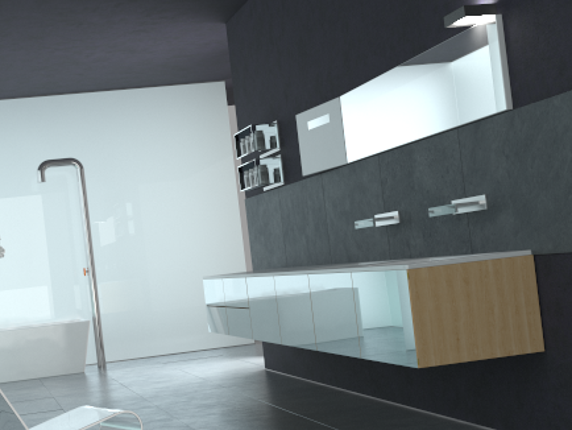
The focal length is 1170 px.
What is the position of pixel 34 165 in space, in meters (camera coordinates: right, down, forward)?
(-3.47, -0.68, 15.94)

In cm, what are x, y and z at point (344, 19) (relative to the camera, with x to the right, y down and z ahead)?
(44, -150, 909)

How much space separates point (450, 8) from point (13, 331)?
899cm

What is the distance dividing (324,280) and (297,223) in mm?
3121

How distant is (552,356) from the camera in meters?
6.44

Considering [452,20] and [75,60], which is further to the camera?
[75,60]

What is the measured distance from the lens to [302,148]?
10.1m

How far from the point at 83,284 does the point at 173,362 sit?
1.94 meters

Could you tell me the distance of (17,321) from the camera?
48.7ft

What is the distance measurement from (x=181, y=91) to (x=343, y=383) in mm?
7493

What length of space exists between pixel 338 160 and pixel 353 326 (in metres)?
2.43

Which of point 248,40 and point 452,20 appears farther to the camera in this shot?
point 248,40

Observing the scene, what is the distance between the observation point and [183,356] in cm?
1563

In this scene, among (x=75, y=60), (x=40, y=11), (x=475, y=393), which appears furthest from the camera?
(x=75, y=60)

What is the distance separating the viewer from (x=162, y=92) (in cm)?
1647

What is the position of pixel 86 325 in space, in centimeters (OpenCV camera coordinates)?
(-256, 141, 1482)

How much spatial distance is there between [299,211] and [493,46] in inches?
169

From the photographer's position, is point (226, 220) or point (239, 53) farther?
point (226, 220)

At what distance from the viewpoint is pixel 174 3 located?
11.5m

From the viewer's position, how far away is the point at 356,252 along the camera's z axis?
932cm

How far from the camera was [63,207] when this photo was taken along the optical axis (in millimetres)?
16004

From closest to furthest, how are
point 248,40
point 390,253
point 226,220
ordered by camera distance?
point 390,253 < point 248,40 < point 226,220

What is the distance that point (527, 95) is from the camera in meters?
6.42
